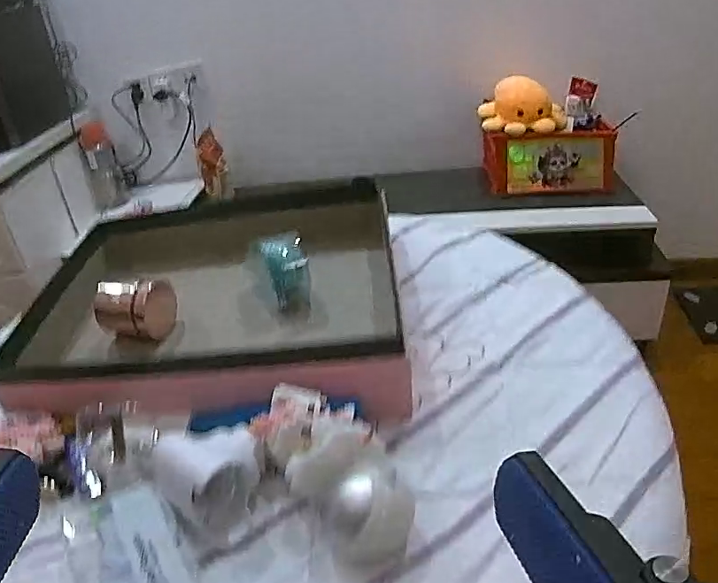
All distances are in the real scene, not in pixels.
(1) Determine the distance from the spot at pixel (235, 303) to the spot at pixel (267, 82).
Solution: Looks like 1122 mm.
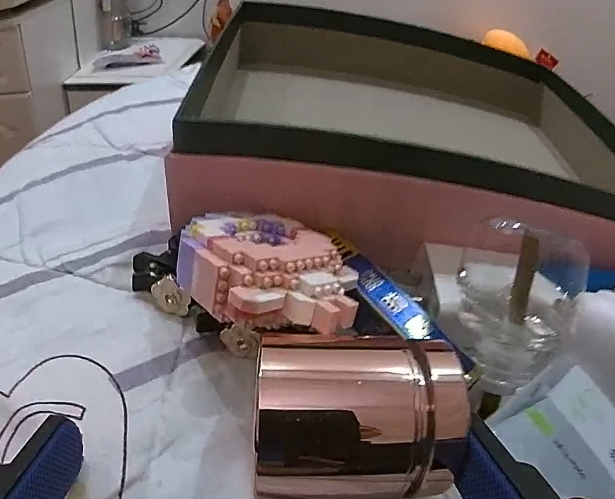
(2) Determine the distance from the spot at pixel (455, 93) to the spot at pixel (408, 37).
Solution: Looks like 67 mm.
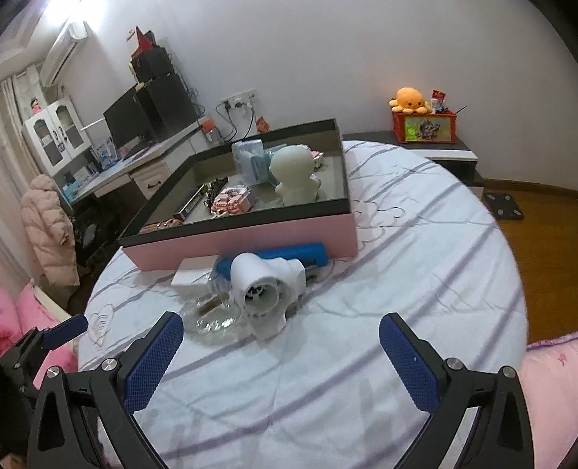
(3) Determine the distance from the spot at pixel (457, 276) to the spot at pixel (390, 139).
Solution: Looks like 1145 mm.
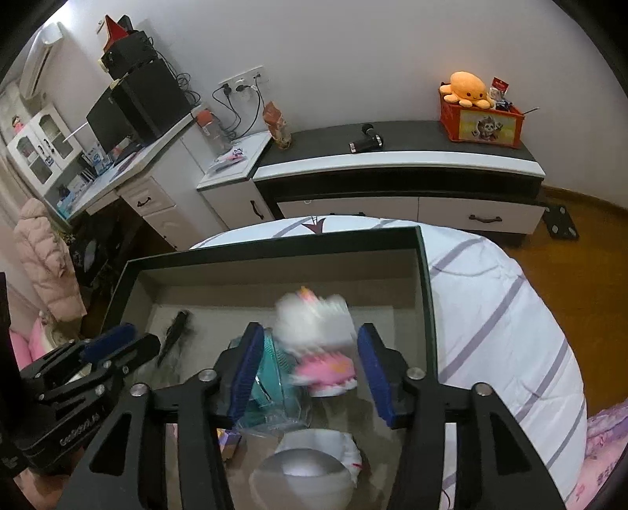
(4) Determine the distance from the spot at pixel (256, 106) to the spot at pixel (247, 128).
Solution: Looks like 144 mm.
